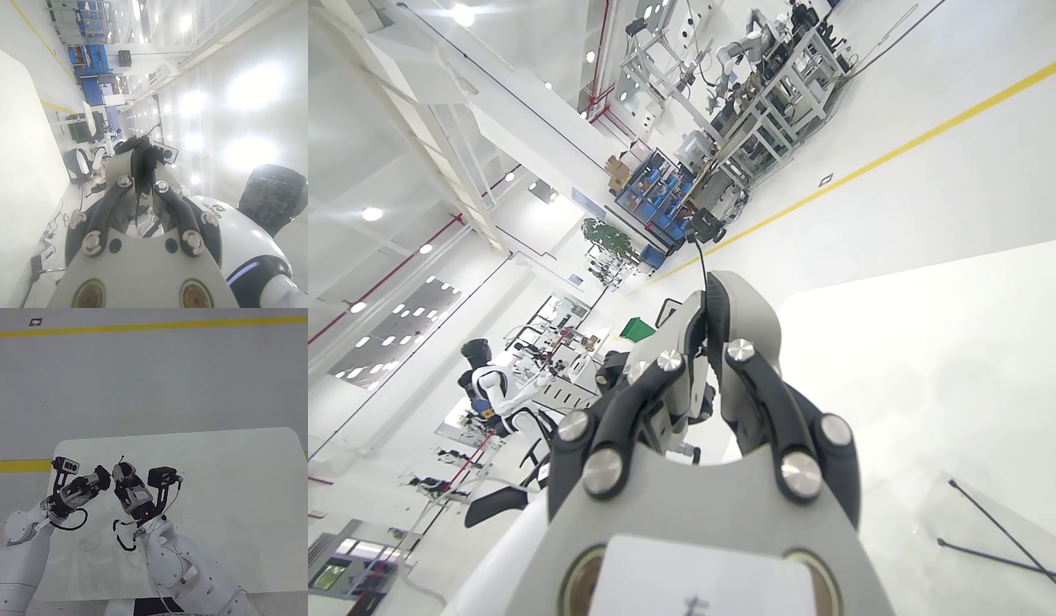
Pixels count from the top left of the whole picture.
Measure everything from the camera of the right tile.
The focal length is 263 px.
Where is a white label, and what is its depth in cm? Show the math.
Location: (705, 576)
Opposite edges: (599, 576), (812, 576)
Size in pixels = 812 - 599 = 213 px
Real size ≈ 3.6 cm
Depth = focal length * real size / size in pixels = 263 * 3.6 / 213 = 4.4 cm
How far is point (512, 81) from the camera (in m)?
4.033
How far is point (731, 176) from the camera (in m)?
3.981
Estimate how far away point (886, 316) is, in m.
0.399
